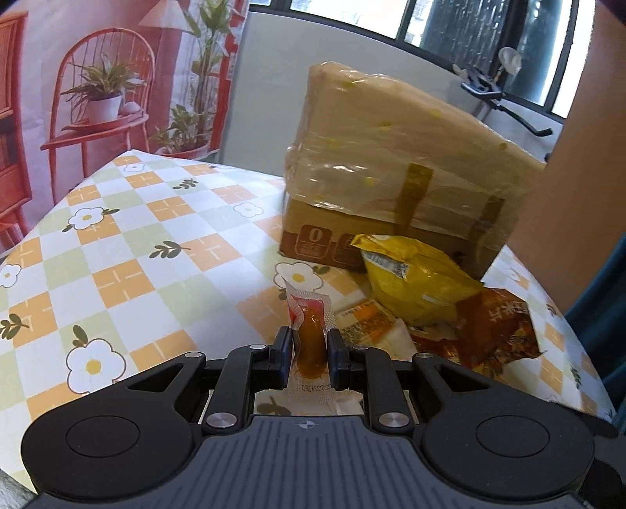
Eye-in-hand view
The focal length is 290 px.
The distance between the lens and the spot at column 422, row 116 is 22.8 centimetres.
Of the small orange sachet @ column 309, row 333 and the tabletop @ column 164, row 235, the lower depth value goes to the small orange sachet.
From the lens, the spot at column 508, row 372 is about 27.4 centimetres away.
The Euclidean distance from the spot at column 422, row 116 to the small orange sachet @ column 309, row 333 measures 21.8 centimetres.
